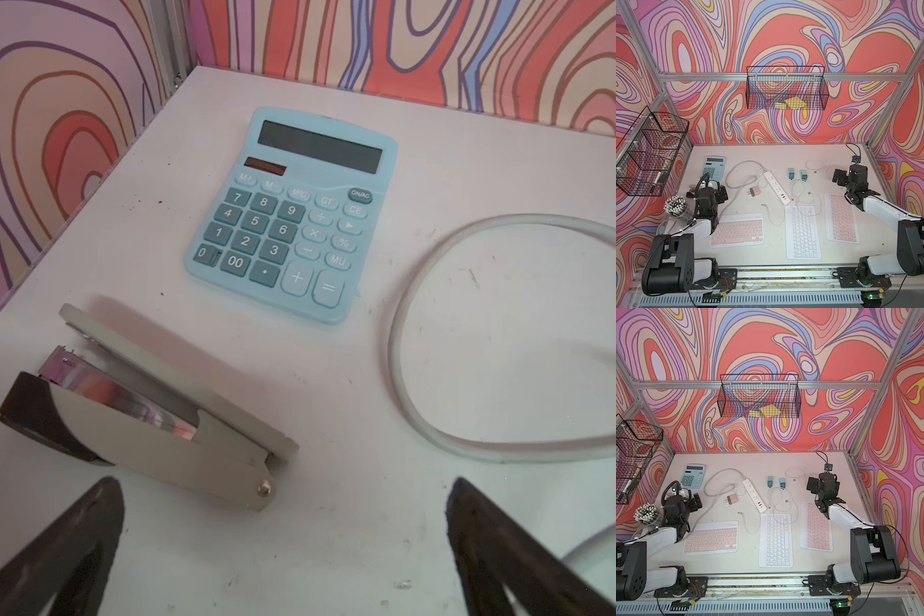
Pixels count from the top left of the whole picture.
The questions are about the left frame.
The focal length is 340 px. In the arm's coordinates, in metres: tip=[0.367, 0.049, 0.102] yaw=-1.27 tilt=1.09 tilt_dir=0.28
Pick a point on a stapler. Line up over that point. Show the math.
Stapler: at (152, 405)
Where the gripper would land: (273, 527)
Error right in the image ≈ -0.062 m
Error up in the image ≈ 0.047 m
Image right, in the arm's axes = (cos(yaw), sin(yaw)) = (cos(-1.27), sin(-1.27)) = (0.296, -0.955)
Image up, in the arm's axes = (-sin(yaw), cos(yaw)) = (0.955, 0.296)
Move = error right × image right + error up × image up = -0.062 × (0.296, -0.955) + 0.047 × (0.955, 0.296) = (0.027, 0.073) m
Goal = tip + move = (0.367, 0.049) + (0.027, 0.073) = (0.394, 0.122) m
Distance to move = √(0.027² + 0.073²) = 0.078 m
Lined up before the move (within 0.02 m)? 0.078 ≥ 0.02, so no
